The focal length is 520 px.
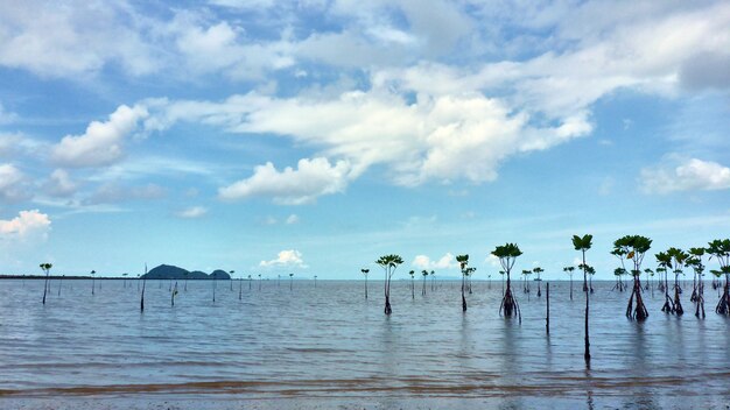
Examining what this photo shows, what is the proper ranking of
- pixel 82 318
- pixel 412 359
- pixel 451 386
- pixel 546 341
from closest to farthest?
pixel 451 386
pixel 412 359
pixel 546 341
pixel 82 318

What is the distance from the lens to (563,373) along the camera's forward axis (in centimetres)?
3375

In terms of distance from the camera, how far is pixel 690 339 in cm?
5103

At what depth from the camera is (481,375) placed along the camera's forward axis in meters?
33.2

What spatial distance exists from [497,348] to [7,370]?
36357 mm

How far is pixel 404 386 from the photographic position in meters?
29.7

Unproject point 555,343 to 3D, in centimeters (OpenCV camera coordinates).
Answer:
(1782, 1291, 4859)

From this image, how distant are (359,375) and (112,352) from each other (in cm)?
2166

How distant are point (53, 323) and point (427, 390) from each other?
57.1 metres

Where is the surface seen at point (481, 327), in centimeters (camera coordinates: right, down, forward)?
(1418, 1504, 6356)

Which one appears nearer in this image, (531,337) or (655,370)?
(655,370)

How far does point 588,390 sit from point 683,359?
16756 millimetres

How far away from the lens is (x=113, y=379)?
31.0 metres

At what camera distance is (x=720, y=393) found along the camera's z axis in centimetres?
2788

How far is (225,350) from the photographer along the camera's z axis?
4388 centimetres

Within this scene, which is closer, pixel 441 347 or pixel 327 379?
pixel 327 379

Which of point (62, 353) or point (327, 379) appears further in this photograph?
point (62, 353)

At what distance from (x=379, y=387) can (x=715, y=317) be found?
68.8 metres

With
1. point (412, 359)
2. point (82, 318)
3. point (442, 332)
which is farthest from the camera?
point (82, 318)

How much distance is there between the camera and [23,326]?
6134 cm

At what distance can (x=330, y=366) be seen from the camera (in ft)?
119

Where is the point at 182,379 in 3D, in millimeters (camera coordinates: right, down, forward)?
(-10990, 10499, 31312)

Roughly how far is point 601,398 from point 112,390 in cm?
2553
